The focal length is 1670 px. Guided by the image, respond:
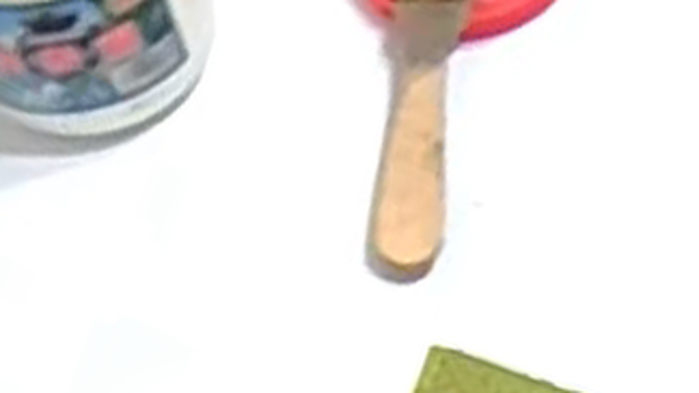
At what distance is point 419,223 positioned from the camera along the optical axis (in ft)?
1.525

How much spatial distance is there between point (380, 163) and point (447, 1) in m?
0.058

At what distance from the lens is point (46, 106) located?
49.2 centimetres

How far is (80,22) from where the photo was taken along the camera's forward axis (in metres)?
0.469

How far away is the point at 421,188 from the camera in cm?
47.0

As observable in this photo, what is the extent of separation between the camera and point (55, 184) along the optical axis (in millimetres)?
504

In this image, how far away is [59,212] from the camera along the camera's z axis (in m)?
0.494

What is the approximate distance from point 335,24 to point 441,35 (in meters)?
0.043

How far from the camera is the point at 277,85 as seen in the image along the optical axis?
51.6 cm

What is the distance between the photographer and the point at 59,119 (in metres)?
0.501

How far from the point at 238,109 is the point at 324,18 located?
43 mm

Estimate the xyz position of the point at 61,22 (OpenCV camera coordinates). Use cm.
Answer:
(-7.9, -4.8, 46.7)

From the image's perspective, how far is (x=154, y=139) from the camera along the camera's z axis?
510 mm

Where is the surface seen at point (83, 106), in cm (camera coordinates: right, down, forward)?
(-7.8, -2.6, 49.5)

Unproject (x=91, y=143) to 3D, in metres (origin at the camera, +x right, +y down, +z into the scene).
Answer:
(-0.077, -0.016, 0.511)
